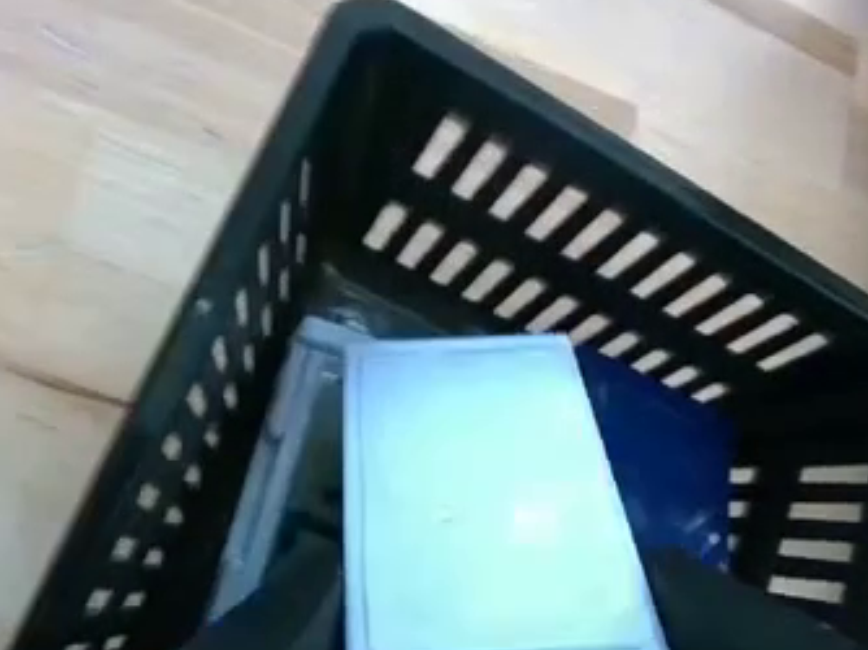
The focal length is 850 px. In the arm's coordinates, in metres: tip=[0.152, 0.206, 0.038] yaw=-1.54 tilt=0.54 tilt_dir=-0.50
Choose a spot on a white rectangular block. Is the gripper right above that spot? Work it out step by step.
White rectangular block: at (497, 542)
Where the gripper would land: (508, 590)
Gap right in the image ~ -0.006 m
Gap up in the image ~ 0.006 m
Image right, in the arm's axes = (cos(yaw), sin(yaw)) = (cos(-1.54), sin(-1.54)) = (0.031, -1.000)
Image up, in the arm's axes = (-sin(yaw), cos(yaw)) = (1.000, 0.031)
Move = gap right * image right + gap up * image up = -0.006 * (0.031, -1.000) + 0.006 * (1.000, 0.031) = (0.006, 0.006) m
New position = tip + move = (0.152, 0.206) + (0.006, 0.006) = (0.158, 0.212) m
Length of the move = sqrt(0.006**2 + 0.006**2) = 0.008 m
Lined up (within 0.02 m)? 0.008 < 0.02, so yes
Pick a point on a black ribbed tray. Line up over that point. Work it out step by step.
Black ribbed tray: at (822, 347)
Where the gripper would land: (508, 590)
Gap right in the image ~ 0.061 m
Gap up in the image ~ 0.038 m
Image right, in the arm's axes = (cos(yaw), sin(yaw)) = (cos(-1.54), sin(-1.54)) = (0.031, -1.000)
Image up, in the arm's axes = (-sin(yaw), cos(yaw)) = (1.000, 0.031)
Move = gap right * image right + gap up * image up = 0.061 * (0.031, -1.000) + 0.038 * (1.000, 0.031) = (0.040, -0.060) m
New position = tip + move = (0.152, 0.206) + (0.040, -0.060) = (0.192, 0.146) m
Length of the move = sqrt(0.040**2 + (-0.060)**2) = 0.072 m
Lined up already (within 0.02 m)? 0.072 >= 0.02, so no
